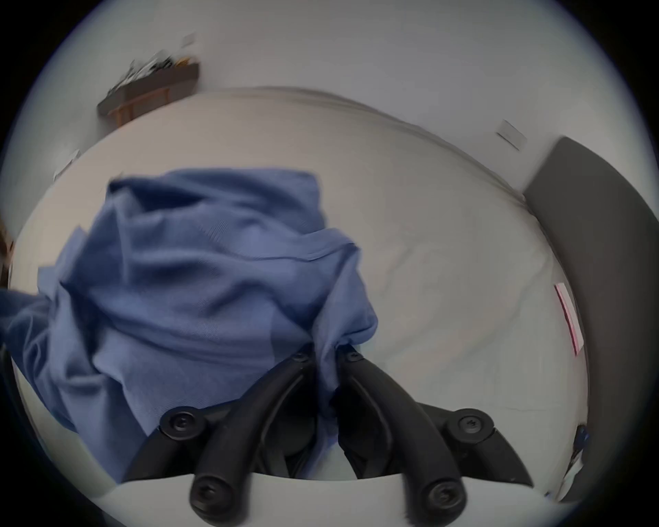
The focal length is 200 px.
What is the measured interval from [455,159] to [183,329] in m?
0.833

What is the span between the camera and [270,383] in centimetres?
6.8

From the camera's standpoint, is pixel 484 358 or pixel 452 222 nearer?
pixel 484 358

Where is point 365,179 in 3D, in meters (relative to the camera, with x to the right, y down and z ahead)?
(0.054, -0.125, 0.270)

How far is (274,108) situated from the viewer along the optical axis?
1.503 ft

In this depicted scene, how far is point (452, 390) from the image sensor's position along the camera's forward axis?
0.120m

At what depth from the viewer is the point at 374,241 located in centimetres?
19.8

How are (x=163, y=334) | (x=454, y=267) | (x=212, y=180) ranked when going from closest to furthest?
(x=163, y=334) → (x=212, y=180) → (x=454, y=267)

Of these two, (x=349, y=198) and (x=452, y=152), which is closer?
(x=349, y=198)

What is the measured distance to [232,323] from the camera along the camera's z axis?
0.405ft

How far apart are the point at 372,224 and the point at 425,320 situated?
117mm

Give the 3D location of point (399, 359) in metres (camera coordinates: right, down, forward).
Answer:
(0.054, 0.074, 0.133)

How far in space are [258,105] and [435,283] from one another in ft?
2.316

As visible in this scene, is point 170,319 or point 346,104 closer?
point 170,319

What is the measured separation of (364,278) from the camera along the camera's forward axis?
16.9cm

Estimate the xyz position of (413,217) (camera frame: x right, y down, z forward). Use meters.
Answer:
(0.112, -0.062, 0.241)

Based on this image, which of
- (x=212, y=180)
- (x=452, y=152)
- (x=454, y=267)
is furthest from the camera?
(x=452, y=152)

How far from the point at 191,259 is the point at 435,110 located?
3.600 ft

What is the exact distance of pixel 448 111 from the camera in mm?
629

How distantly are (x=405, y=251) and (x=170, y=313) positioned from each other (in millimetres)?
228

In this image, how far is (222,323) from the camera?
0.400 feet

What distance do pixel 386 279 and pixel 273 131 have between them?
368 millimetres

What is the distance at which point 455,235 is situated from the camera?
0.243 m
